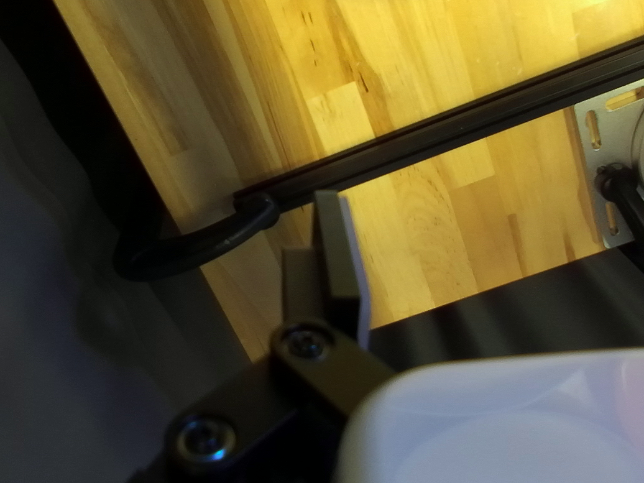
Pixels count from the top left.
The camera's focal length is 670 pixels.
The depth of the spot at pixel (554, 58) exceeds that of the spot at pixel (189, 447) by 35.2 cm.
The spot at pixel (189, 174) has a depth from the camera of 45.3 cm.
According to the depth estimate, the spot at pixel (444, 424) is 7.4 cm from the camera.
